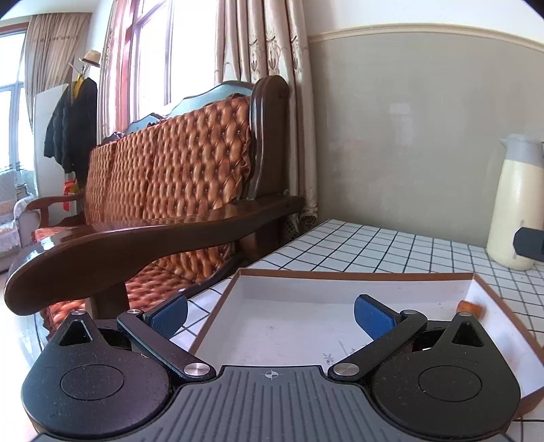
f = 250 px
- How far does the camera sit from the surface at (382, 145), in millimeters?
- ~578 millimeters
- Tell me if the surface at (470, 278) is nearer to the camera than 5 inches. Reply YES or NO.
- NO
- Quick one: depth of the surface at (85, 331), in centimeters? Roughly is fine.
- ~7 centimeters
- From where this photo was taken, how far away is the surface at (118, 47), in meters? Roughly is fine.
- ~1.20 meters
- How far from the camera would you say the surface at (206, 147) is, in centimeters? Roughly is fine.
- ~66 centimeters
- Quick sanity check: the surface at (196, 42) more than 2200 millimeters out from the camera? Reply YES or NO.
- NO
